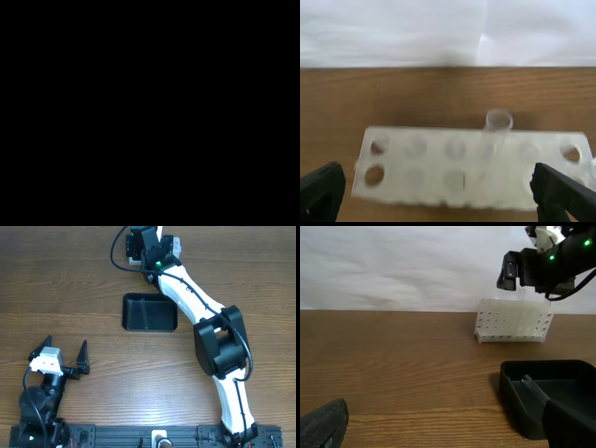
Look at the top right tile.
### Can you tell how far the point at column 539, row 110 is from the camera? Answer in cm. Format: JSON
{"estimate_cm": 27.8}

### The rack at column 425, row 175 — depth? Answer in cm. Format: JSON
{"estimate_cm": 15.2}

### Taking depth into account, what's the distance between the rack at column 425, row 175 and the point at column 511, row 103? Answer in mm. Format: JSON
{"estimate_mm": 179}

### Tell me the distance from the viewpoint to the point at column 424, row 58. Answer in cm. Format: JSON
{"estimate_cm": 30.2}

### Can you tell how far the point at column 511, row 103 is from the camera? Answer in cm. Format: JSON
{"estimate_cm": 28.4}

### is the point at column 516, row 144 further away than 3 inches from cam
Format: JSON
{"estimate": true}

